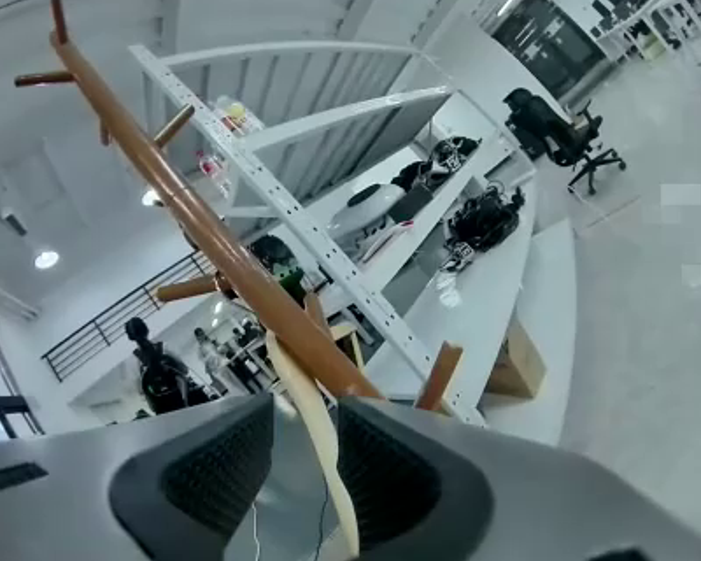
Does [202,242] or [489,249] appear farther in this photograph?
[489,249]

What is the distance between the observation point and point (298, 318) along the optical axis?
214mm

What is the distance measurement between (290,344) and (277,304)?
35 millimetres

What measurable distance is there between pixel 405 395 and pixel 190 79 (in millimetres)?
1220

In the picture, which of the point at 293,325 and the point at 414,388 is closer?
the point at 293,325

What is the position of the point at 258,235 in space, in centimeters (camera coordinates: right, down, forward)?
(-40.6, -19.7, 111.6)

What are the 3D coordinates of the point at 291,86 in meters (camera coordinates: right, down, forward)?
(-0.251, -0.924, 1.054)

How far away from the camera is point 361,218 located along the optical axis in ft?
3.718

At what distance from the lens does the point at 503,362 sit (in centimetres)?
94.8

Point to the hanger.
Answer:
[312,421]

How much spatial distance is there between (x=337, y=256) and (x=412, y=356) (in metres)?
0.259

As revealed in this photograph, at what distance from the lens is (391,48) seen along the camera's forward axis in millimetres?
1361

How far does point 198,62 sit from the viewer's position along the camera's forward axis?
0.581m

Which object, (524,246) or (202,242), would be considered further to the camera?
(524,246)

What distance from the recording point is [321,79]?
1176 millimetres

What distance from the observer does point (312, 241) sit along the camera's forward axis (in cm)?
52.5

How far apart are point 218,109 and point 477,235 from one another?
126.8 centimetres

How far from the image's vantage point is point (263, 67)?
0.826 metres
